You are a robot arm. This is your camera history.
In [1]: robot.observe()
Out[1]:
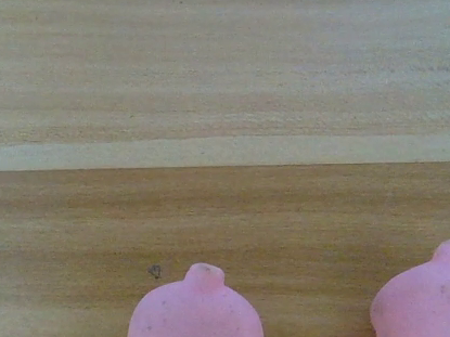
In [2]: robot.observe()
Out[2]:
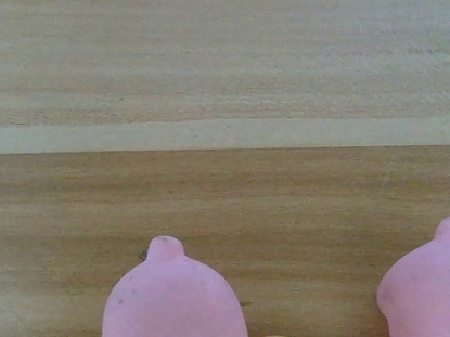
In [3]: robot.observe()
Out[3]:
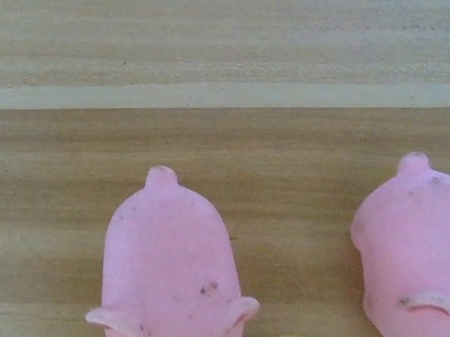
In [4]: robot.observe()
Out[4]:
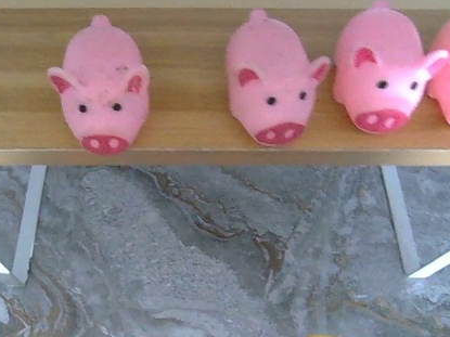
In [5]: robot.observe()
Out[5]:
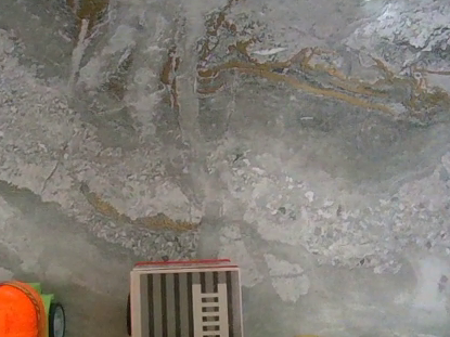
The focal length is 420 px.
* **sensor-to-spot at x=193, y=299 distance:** 9.5 cm
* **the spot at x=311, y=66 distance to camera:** 15.0 cm
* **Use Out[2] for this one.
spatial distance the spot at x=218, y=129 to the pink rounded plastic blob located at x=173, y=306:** 6.1 cm
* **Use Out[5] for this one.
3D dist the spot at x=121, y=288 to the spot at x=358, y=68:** 10.8 cm
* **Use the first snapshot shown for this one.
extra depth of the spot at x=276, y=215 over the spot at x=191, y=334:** 4.7 cm
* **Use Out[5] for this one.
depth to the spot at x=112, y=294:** 12.8 cm
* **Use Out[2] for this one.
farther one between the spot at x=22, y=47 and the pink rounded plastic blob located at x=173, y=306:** the spot at x=22, y=47
